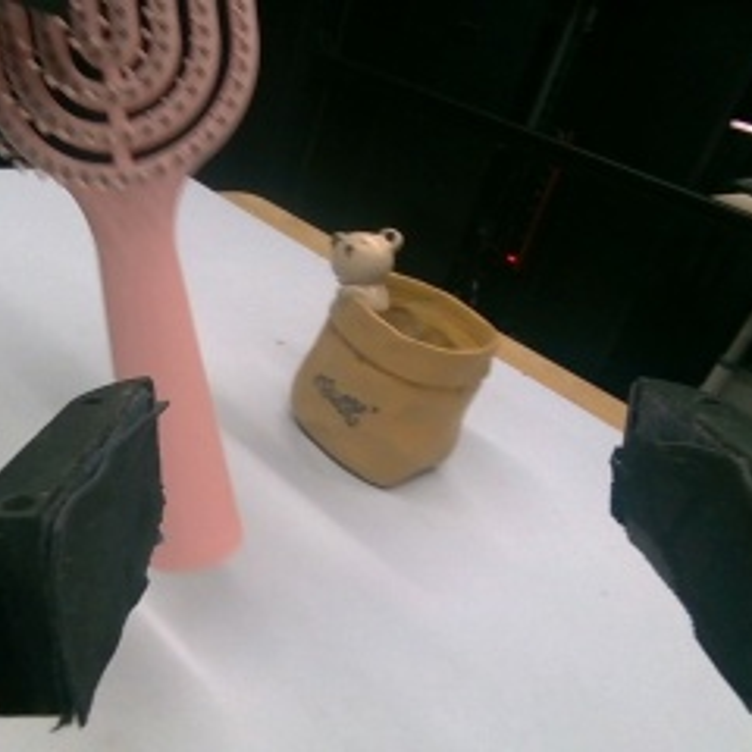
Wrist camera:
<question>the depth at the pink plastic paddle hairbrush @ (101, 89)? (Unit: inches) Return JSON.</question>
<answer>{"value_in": 6.6}</answer>
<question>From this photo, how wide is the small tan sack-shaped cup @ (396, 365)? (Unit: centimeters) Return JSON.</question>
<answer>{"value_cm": 7.4}</answer>
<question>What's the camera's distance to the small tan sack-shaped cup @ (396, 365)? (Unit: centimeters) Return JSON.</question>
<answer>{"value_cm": 28.7}</answer>
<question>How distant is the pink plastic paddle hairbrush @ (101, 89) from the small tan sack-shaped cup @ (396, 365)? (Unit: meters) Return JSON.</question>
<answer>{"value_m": 0.161}</answer>
